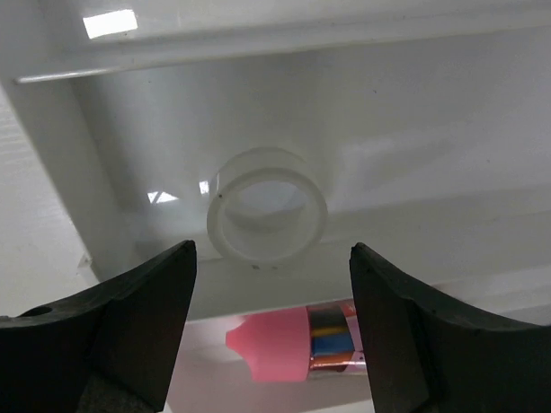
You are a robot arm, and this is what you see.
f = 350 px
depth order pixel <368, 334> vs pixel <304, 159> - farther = Pixel <304, 159>.
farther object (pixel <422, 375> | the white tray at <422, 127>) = The white tray at <422, 127>.
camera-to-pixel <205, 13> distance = 0.119 m.
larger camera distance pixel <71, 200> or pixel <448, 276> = Pixel <448, 276>.
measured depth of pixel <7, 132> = 0.137 m.
